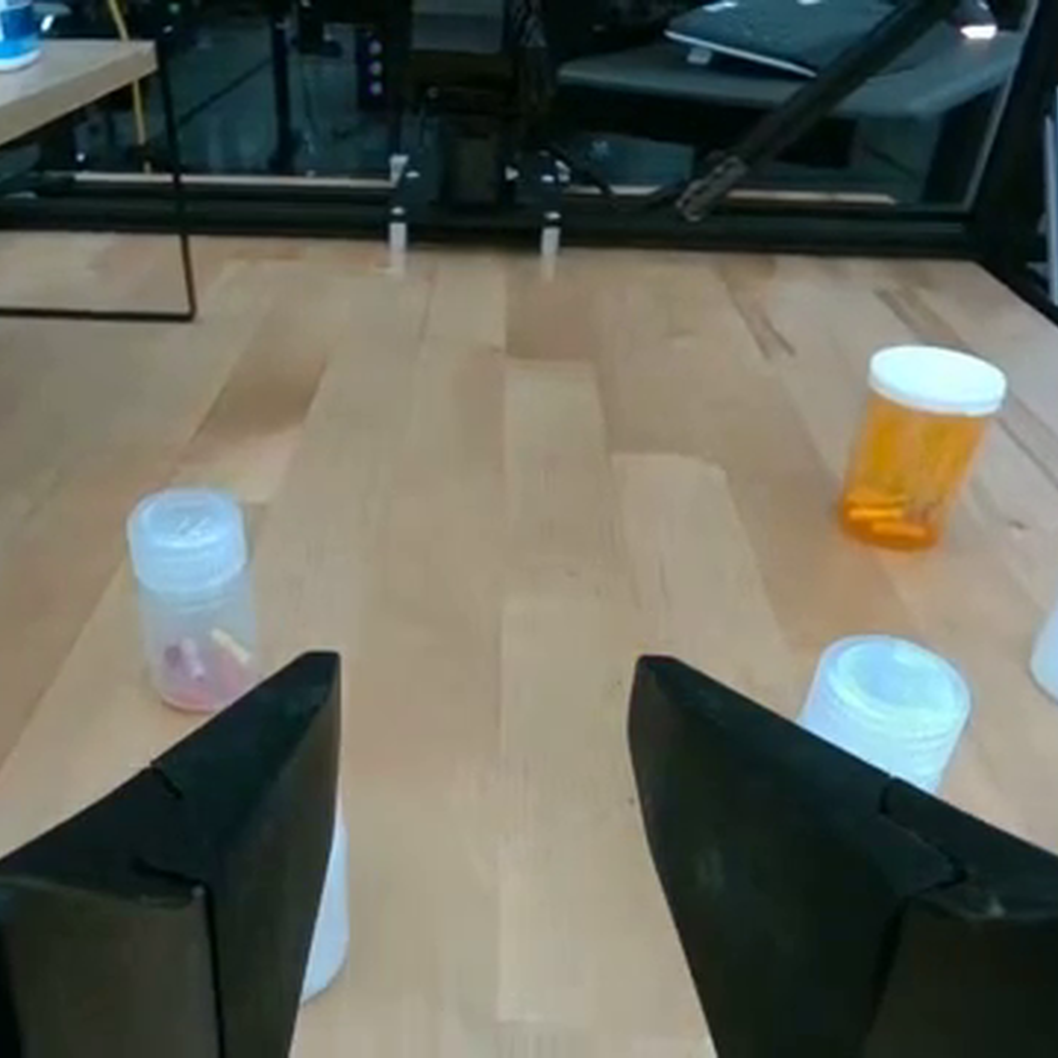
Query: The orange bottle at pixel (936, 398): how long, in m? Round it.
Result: 0.07 m or so.
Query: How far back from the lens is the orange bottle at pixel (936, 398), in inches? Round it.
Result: That's 13 in.
